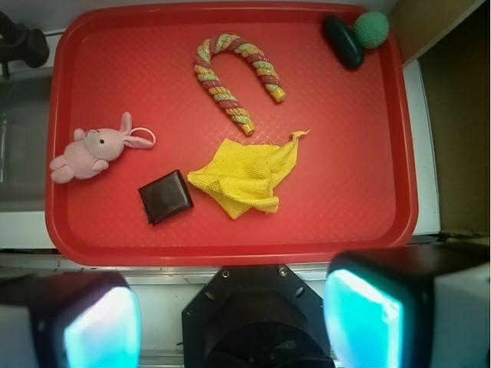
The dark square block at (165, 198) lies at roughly ten inches from the camera.
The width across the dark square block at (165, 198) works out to two inches.
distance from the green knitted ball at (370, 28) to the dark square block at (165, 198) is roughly twelve inches
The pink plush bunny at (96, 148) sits ten inches from the camera.
